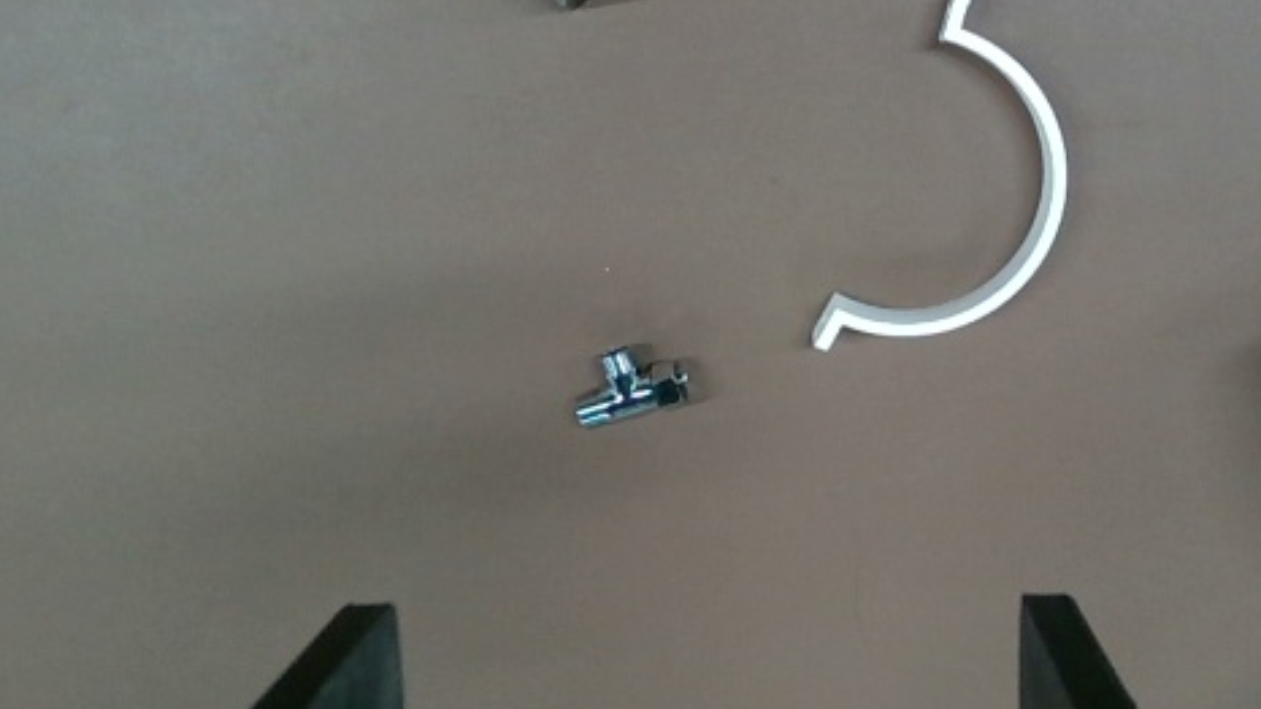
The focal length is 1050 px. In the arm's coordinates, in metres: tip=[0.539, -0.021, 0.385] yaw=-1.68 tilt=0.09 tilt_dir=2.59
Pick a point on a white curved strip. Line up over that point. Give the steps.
White curved strip: pixel (848, 315)
Going straight down, the gripper lands at: (790, 221)
Offset right in the picture: about 0.029 m
Offset up in the picture: about -0.046 m
Picture right, in the arm's axes = (cos(yaw), sin(yaw)) = (cos(-1.68), sin(-1.68)) = (-0.109, -0.994)
Picture up, in the arm's axes = (-sin(yaw), cos(yaw)) = (0.994, -0.109)
Move = offset right * picture right + offset up * picture up = 0.029 * (-0.109, -0.994) + (-0.046) * (0.994, -0.109) = (-0.049, -0.024) m
New position = tip + move = (0.539, -0.021) + (-0.049, -0.024) = (0.490, -0.045) m
Length of the move = sqrt((-0.049)^2 + (-0.024)^2) = 0.055 m
Lined up before moving (within 0.02 m)? 0.055 >= 0.02, so no
